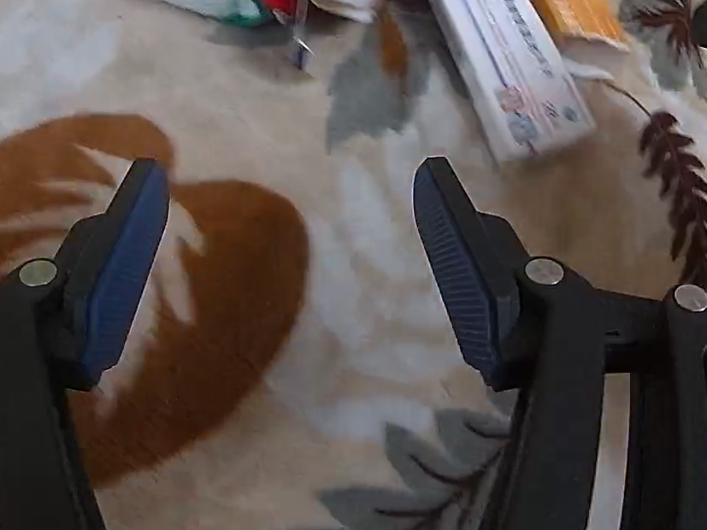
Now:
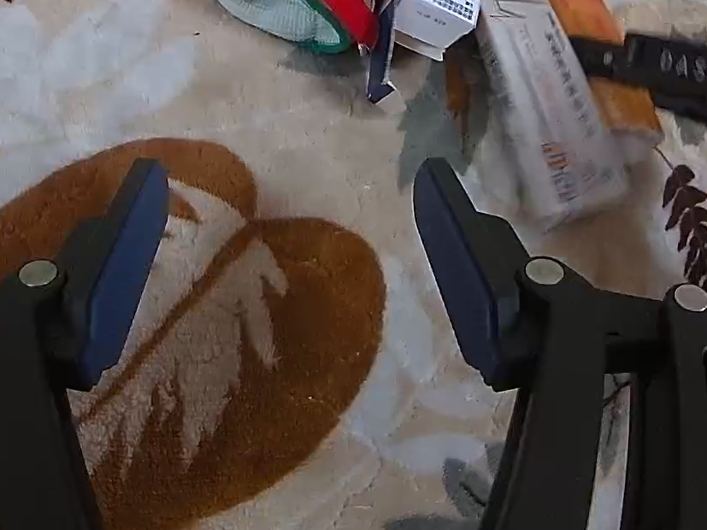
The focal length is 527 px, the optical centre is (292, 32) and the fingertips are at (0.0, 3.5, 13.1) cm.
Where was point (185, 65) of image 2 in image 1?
[108, 46]
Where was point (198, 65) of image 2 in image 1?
[121, 45]
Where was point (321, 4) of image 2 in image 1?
out of view
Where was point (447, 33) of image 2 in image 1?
out of view
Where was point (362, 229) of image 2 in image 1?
[286, 190]
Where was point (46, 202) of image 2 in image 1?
out of view
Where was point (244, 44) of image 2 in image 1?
[167, 24]
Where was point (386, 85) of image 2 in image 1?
[300, 46]
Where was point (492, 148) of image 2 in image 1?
[436, 102]
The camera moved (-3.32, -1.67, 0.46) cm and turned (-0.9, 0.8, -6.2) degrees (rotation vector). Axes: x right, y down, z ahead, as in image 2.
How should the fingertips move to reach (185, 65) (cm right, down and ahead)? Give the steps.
Same point in image 1: (108, 46)
Lens distortion: too large to triangulate
Depth ≈ 18.2 cm
Right of the camera = (x - centre x) * depth / focal length = (185 - 292) * 18.2 / 527 = -3.7 cm
Down from the camera = (y - centre y) * depth / focal length = (65 - 32) * 18.2 / 527 = 1.1 cm
Offset = (right, down, depth) - fingertips = (-3.7, 1.1, 18.2) - (0.0, 3.5, 13.1) = (-3.7, -2.4, 5.1) cm
Would the fingertips close on that exact spot? no
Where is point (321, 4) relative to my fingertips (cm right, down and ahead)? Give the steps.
Same point in image 1: out of view, so can't triangulate
Depth ≈ 18.2 cm
Right of the camera = (x - centre x) * depth / focal length = (321 - 292) * 18.2 / 527 = 1.0 cm
Down from the camera = (y - centre y) * depth / focal length = (4 - 32) * 18.2 / 527 = -1.0 cm
Offset = (right, down, depth) - fingertips = (1.0, -1.0, 18.2) - (0.0, 3.5, 13.1) = (1.0, -4.5, 5.1) cm
Would the fingertips close on that exact spot? no
